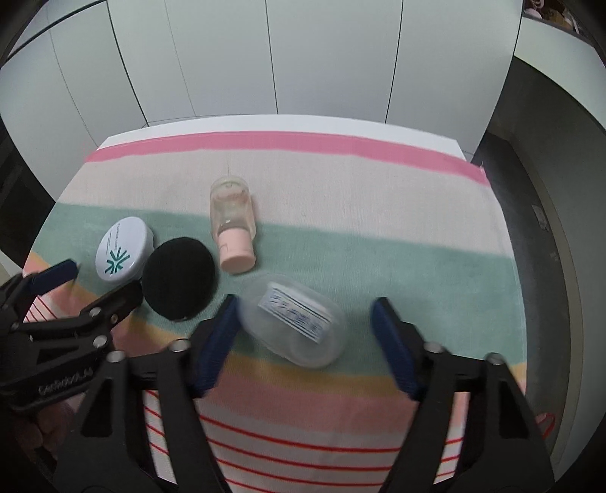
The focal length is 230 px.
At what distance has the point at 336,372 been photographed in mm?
105

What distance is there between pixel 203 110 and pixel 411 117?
981mm

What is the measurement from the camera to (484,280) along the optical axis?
126 mm

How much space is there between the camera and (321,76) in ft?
2.430

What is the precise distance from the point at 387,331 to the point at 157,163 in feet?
0.835

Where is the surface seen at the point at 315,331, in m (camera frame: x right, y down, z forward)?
(0.006, 0.047, 0.112)

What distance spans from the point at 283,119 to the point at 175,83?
3.585 feet

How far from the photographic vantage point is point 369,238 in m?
0.147

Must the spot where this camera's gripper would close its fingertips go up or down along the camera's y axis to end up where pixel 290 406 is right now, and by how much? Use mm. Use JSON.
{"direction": "down", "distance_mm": 48}

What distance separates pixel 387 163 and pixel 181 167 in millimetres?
191

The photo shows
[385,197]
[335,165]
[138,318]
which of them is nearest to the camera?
[138,318]

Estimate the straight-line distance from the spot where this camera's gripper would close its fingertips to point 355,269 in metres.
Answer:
0.035

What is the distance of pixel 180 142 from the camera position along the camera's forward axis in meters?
0.221

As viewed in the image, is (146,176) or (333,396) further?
(146,176)

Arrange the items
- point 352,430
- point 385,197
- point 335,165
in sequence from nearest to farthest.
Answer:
point 352,430, point 385,197, point 335,165

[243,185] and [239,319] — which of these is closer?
[239,319]

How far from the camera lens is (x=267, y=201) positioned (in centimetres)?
16.6

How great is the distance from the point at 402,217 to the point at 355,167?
59 millimetres

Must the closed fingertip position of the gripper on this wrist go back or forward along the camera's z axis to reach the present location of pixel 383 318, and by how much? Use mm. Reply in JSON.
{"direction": "back", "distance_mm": 33}

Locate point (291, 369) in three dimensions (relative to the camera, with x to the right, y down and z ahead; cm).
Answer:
(-0.7, 6.7, 10.7)

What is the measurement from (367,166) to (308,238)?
86mm

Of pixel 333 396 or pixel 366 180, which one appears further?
pixel 366 180

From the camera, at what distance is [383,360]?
0.106 meters

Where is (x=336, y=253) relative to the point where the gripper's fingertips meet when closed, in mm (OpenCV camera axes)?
(18, -28, 13)

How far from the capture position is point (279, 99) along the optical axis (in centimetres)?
87.1

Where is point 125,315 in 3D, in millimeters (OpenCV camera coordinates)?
(-104, 45, 101)

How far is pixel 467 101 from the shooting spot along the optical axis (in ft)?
2.021
